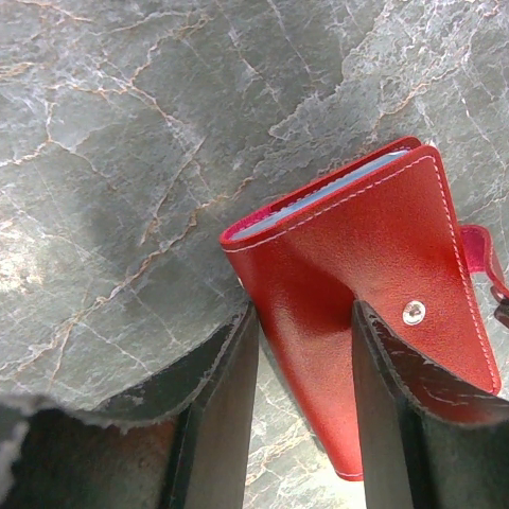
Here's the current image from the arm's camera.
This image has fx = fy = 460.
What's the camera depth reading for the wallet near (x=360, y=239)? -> It's 14.0 centimetres away.
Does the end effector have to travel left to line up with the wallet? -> No.
